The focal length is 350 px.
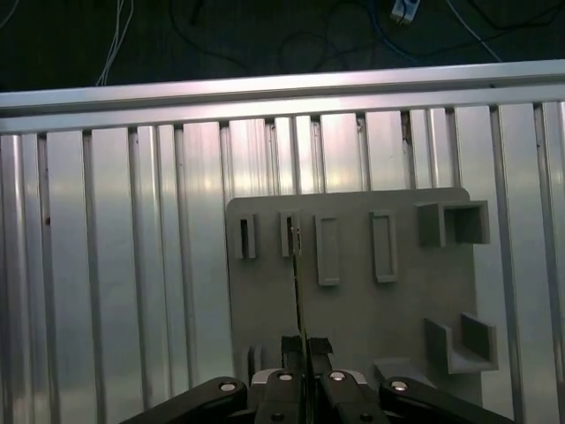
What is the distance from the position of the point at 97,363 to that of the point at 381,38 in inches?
47.35

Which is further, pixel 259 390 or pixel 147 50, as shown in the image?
pixel 147 50

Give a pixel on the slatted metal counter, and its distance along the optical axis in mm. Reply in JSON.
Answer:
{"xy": [105, 265], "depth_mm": 299}

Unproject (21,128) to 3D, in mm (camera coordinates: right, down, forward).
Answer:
(-225, -77, 300)

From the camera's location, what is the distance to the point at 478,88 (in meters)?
0.312

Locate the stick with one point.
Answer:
(297, 283)

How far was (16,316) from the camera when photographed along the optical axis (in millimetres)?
296

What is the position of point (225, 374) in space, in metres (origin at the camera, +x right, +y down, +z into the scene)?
(-0.047, 0.133, 0.295)

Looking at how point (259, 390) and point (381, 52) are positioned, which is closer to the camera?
point (259, 390)

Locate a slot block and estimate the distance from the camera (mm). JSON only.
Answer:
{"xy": [286, 236], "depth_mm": 282}

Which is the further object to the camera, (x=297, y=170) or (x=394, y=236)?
(x=297, y=170)

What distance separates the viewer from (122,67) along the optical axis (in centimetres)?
112.8

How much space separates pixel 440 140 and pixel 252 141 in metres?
0.165

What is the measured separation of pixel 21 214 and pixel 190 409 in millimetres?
294

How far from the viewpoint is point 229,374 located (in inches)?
11.59

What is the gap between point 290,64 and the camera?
112.5 cm

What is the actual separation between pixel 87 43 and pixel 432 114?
1227 mm

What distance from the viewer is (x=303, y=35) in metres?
1.129

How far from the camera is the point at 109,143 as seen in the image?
30.3 centimetres

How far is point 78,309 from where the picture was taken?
0.297 meters
